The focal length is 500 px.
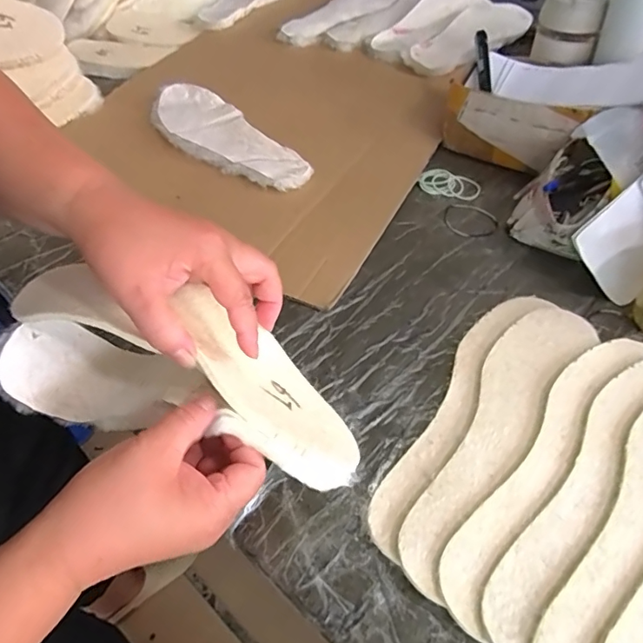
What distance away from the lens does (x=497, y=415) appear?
38.7 cm

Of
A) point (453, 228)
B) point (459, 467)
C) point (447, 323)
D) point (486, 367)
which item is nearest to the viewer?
point (459, 467)

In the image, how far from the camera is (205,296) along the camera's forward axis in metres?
0.35

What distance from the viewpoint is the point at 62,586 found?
237mm

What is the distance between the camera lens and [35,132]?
31.1 centimetres

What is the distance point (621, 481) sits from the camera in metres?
0.34

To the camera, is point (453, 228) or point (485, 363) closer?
point (485, 363)

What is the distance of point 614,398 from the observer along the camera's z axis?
0.39m

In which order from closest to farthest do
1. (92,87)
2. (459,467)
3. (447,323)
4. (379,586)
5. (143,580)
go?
(379,586)
(459,467)
(447,323)
(92,87)
(143,580)

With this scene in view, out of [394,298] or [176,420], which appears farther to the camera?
[394,298]

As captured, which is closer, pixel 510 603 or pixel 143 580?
pixel 510 603

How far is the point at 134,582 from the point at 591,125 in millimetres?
1063

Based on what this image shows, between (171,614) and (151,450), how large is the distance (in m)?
0.93

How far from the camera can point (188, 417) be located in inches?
11.20

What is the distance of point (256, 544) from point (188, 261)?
0.19 meters

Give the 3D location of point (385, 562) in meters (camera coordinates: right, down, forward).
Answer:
(0.042, 0.158, 0.327)

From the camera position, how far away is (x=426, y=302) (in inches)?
19.43

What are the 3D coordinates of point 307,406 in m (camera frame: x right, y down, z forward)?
(-0.010, 0.061, 0.359)

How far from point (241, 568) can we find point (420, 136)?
0.91m

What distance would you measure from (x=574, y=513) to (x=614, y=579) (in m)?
0.04

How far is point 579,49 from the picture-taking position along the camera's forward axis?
0.64 meters

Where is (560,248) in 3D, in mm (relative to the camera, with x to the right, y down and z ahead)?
(243, -74, 506)

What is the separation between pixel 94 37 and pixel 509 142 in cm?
74.1
